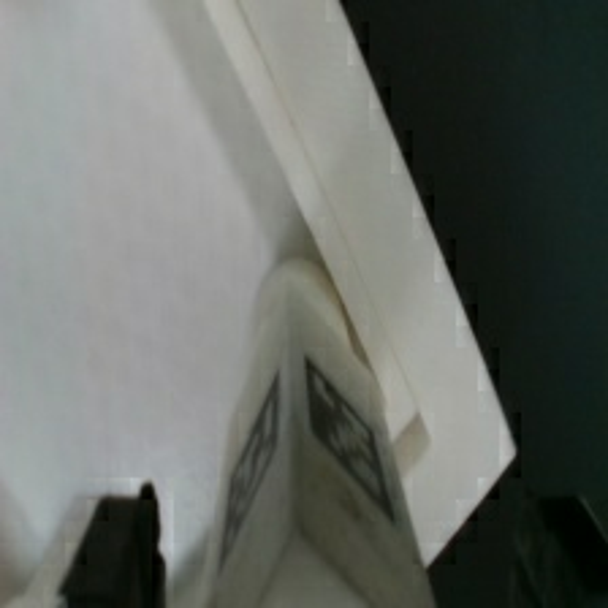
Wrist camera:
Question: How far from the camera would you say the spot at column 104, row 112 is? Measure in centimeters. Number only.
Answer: 13.6

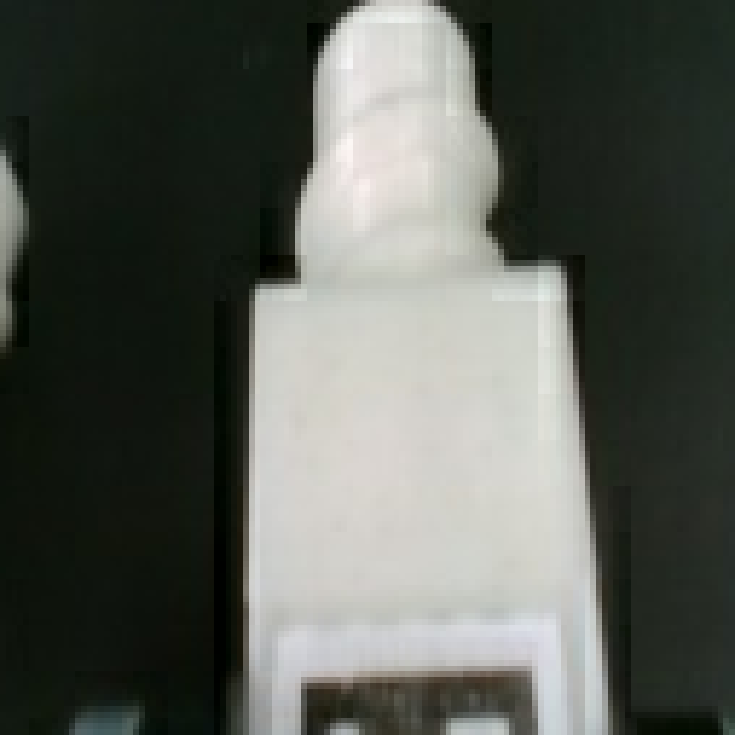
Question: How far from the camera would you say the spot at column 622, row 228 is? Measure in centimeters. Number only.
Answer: 12.9

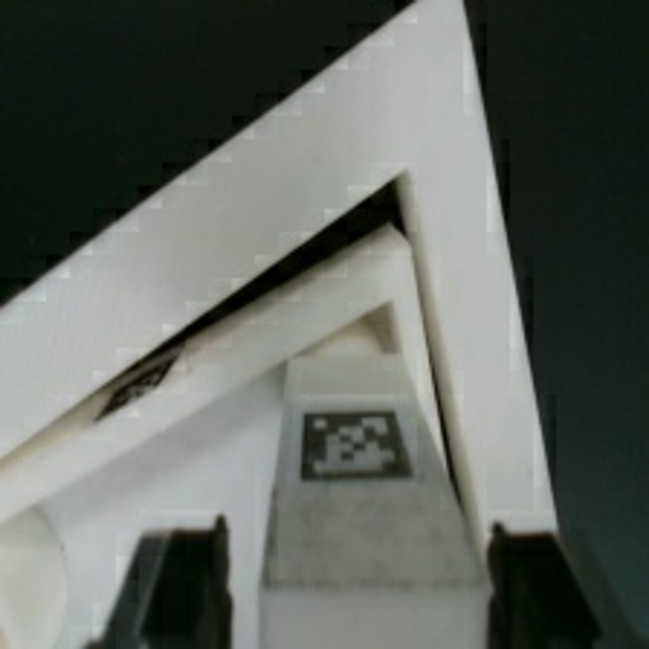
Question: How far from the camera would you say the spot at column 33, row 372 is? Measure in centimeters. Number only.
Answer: 11.9

